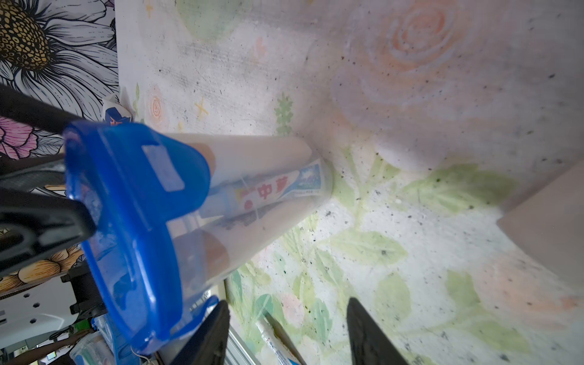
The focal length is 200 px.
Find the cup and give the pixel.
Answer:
[253,189]

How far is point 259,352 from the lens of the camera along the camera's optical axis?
28.9cm

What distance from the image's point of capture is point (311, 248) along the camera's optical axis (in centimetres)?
20.3

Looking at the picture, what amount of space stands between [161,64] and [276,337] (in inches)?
15.76

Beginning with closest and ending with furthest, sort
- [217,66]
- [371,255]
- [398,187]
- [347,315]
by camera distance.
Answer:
1. [347,315]
2. [398,187]
3. [371,255]
4. [217,66]

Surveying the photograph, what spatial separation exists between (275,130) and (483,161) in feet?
0.519

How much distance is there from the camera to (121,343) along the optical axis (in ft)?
1.911

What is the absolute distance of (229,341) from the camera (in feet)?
1.106

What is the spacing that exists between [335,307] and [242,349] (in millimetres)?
204

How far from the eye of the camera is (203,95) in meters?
0.266

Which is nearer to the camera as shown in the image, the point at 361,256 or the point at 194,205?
the point at 194,205

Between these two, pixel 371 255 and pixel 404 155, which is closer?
pixel 404 155

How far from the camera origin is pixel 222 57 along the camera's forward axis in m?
0.233

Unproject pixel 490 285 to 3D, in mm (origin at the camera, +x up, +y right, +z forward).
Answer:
(-55, 126, 126)

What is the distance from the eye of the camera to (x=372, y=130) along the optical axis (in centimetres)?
15.1

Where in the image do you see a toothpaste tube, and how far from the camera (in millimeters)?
(277, 189), 123 millimeters

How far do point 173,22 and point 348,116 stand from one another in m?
0.284

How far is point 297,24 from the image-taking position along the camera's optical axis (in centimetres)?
17.2

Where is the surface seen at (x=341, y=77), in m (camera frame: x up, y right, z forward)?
(0.082, 0.042, 0.158)
